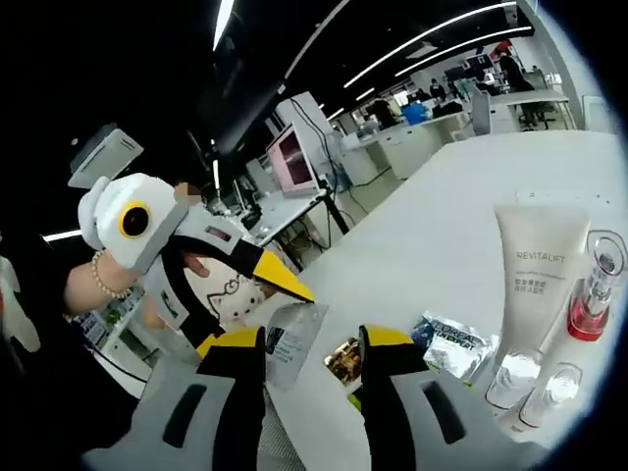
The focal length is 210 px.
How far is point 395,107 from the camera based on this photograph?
173.58 inches

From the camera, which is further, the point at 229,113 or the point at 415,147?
the point at 415,147

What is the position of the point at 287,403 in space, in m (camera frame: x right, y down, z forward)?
(-0.033, 0.243, 0.227)

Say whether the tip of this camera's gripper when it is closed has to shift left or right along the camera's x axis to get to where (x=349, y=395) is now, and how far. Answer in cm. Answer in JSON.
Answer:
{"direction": "right", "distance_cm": 3.7}

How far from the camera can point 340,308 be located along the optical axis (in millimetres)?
362

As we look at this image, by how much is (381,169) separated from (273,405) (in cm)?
385.5

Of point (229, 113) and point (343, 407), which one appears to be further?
point (229, 113)

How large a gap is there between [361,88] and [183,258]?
5992 millimetres

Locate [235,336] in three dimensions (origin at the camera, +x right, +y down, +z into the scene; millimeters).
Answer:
(-38, 51, 92)

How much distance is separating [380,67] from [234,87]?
5446mm

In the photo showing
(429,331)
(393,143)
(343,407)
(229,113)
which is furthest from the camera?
(393,143)

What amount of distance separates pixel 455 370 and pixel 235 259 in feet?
0.81

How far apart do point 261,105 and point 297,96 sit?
4.55 m

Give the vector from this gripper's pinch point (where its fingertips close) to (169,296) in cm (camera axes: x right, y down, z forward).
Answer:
(-12.4, -0.7, 0.5)

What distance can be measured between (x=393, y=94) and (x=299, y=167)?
557.1 centimetres

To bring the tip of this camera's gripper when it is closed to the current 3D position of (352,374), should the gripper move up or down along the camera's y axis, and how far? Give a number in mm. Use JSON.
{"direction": "down", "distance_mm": 128}

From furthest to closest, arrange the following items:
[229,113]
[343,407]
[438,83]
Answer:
[438,83]
[229,113]
[343,407]

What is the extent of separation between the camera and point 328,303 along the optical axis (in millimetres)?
392

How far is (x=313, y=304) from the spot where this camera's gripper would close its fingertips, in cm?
1.8

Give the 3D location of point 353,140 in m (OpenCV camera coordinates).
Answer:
(0.751, -1.673, 3.324)

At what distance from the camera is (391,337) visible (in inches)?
3.15

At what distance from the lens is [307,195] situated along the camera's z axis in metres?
0.70

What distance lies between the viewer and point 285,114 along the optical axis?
3959mm

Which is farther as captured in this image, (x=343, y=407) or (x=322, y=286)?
(x=322, y=286)

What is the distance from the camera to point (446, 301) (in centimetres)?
23.7

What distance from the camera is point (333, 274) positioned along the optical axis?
475 mm

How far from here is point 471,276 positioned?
239 mm
